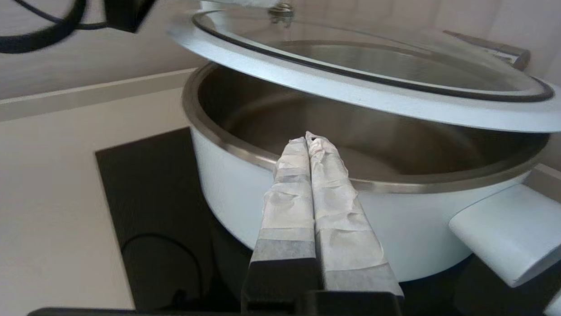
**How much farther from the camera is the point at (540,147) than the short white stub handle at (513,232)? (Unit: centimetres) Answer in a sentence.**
The distance from the camera to the point at (540,147) exceeds that to the short white stub handle at (513,232) by 3.1 centimetres.

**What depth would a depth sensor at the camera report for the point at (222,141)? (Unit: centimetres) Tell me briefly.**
The point at (222,141) is at a depth of 19.9 centimetres.

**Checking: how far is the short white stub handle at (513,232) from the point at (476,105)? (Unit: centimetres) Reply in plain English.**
Straight-line distance, the short white stub handle at (513,232) to the point at (476,105): 7.9 centimetres.

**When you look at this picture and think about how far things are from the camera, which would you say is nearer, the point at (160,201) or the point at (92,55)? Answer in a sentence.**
Of the point at (160,201) and the point at (92,55), the camera is closer to the point at (160,201).

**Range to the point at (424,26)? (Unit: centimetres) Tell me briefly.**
The depth at the point at (424,26) is 42.7 centimetres.

